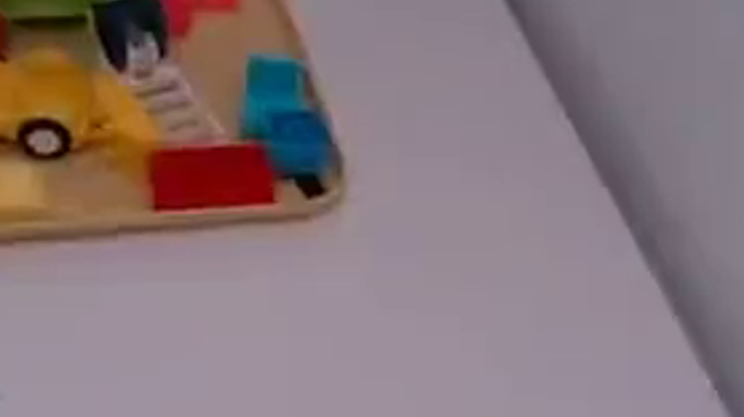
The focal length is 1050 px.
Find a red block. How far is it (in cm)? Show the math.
Pixel: (226, 175)
Edges: (151, 180), (271, 172)
Span in the image = √((271 − 151)² + (180 − 172)²) = 120 px
Actual span ≈ 6.4 cm
Depth = focal length × actual span ÷ span in the image = 1050 × 6.4 ÷ 120 = 56.0 cm
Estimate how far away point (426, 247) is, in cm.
56.4
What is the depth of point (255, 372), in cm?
50.2
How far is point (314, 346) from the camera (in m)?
0.52
